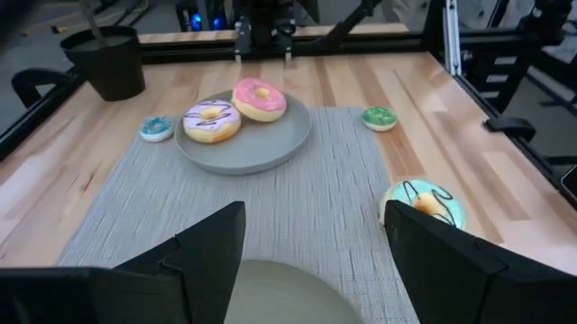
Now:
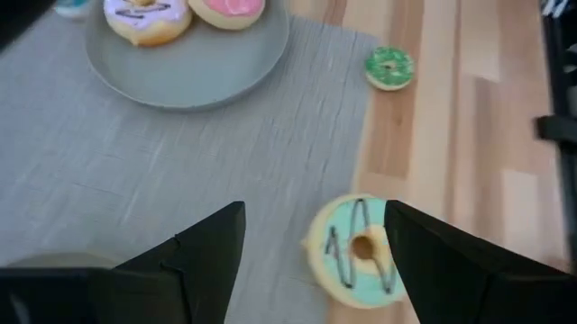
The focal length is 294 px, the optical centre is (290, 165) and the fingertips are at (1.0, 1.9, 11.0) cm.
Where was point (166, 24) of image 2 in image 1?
[230, 124]
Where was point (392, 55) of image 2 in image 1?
[378, 110]
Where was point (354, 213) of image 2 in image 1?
[406, 189]
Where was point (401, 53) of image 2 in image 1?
[383, 108]
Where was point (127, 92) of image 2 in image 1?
[214, 165]
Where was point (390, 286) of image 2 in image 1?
[454, 223]
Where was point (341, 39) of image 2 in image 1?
[340, 112]
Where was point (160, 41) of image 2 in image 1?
[225, 137]
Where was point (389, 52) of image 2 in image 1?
[376, 109]
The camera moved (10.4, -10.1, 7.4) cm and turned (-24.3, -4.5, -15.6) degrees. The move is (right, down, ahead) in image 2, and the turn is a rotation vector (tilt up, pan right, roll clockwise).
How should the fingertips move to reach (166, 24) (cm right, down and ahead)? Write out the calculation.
Same point in image 1: (230, 124)
Lens distortion: small
Without the rotation = (230, 124) rotated by (24.3, 4.5, 15.6) degrees = (280, -32)
Shift in x = 280 - 166 = 114 px
Pixels from centre = 280 - 290 = -10 px
Depth = (focal length * move right - pixels from centre * move ahead) / shift = (294 * 10.4 - (-10) * 7.4) / 114 = (3057.6 - (-74)) / 114 = 3131.6 / 114 = 27.5 cm
Right of the camera: about -11.8 cm
Down from the camera: about -13.4 cm
From the fingertips = (right, down, depth) - fingertips = (-11.8, -13.4, 27.5) - (1.0, 1.9, 11.0) = (-12.8, -15.3, 16.5) cm
Between the fingers? no
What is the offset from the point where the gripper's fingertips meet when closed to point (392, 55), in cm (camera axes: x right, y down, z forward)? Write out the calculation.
Same point in image 1: (378, 110)
Lens distortion: small
Without the rotation = (378, 110) rotated by (24.3, 4.5, 15.6) degrees = (456, -5)
Shift in x = 456 - 392 = 64 px
Pixels from centre = 456 - 290 = 166 px
Depth = (focal length * move right - pixels from centre * move ahead) / shift = (294 * 10.4 - 166 * 7.4) / 64 = (3057.6 - 1228.4) / 64 = 1829.2 / 64 = 28.6 cm
Right of the camera: about 10.0 cm
Down from the camera: about -10.9 cm
From the fingertips = (right, down, depth) - fingertips = (10.0, -10.9, 28.6) - (1.0, 1.9, 11.0) = (9.0, -12.8, 17.6) cm
Between the fingers? no
